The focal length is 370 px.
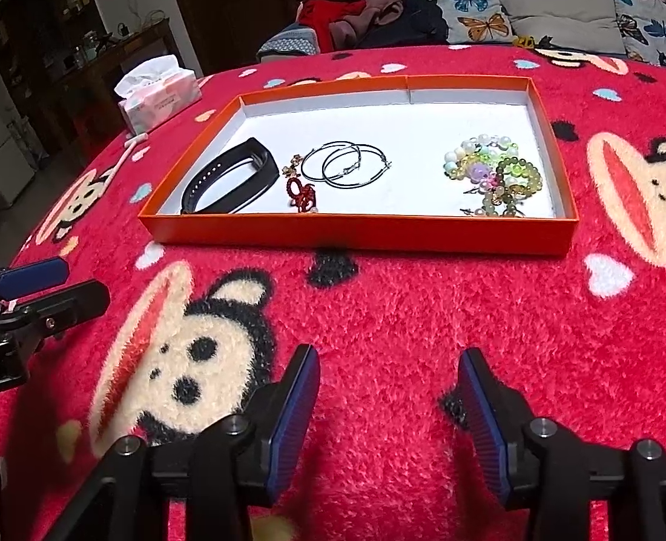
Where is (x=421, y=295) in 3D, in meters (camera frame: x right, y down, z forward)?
(0.048, 0.014, 0.197)

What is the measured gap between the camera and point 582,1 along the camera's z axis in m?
1.057

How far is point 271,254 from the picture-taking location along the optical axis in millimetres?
241

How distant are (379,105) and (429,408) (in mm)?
285

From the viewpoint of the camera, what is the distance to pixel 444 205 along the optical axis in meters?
0.230

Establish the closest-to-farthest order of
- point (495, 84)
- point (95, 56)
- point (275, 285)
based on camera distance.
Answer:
point (275, 285) < point (495, 84) < point (95, 56)

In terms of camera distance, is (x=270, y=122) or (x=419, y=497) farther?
(x=270, y=122)

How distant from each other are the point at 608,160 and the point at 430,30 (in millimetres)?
1275

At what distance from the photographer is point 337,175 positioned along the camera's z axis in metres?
0.273

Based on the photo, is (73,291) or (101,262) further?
(101,262)

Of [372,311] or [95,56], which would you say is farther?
[95,56]

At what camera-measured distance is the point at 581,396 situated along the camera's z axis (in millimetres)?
133

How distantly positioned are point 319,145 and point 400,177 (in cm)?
9.0

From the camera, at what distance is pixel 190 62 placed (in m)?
2.233

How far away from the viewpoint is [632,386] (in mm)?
125

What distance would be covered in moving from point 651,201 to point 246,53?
2686mm

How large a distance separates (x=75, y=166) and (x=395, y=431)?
134.71 inches

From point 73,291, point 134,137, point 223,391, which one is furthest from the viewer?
point 134,137

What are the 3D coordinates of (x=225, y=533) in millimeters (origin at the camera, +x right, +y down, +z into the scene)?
(-21, 46, 51)

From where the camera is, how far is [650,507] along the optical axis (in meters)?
0.040

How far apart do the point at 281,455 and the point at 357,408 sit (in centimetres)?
9.0

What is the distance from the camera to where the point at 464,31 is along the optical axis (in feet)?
4.161

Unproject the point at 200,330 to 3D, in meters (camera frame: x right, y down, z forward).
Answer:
(-0.081, 0.036, 0.214)
